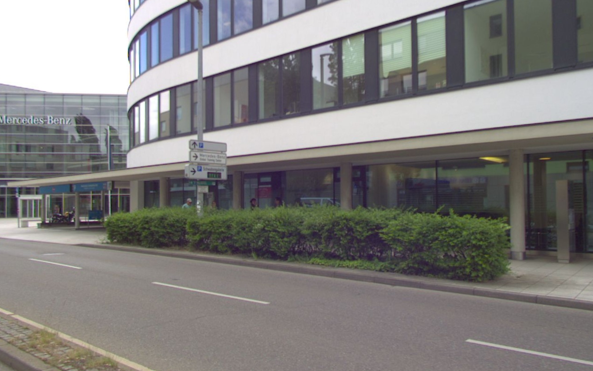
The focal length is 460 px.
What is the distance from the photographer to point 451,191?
39.2 m

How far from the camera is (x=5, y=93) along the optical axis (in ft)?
234

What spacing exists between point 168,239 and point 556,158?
12.1m

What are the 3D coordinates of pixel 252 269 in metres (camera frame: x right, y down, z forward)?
(-1.16, 2.14, 12.18)

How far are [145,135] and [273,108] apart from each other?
7.14m

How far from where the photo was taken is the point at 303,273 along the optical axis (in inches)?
448

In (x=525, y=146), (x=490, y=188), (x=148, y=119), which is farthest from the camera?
(x=490, y=188)

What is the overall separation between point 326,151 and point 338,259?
5.19 meters

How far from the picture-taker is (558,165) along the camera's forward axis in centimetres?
1554

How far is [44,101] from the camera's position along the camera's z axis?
2403 inches

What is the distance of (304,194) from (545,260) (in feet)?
121

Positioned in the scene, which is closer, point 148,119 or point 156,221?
point 156,221

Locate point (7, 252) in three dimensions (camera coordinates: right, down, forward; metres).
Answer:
(-11.61, 2.61, 18.11)

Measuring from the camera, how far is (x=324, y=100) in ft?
57.1

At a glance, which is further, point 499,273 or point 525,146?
point 525,146

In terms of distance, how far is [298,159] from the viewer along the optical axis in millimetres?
14584

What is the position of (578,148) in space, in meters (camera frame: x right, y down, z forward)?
(6.52, -0.84, 11.05)

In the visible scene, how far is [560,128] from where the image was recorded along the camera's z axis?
11.6 meters

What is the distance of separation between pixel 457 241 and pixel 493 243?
647mm

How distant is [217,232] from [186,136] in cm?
993

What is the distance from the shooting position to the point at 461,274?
9.08 meters

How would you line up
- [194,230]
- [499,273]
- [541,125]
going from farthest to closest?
[194,230], [541,125], [499,273]

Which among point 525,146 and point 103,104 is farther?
point 103,104
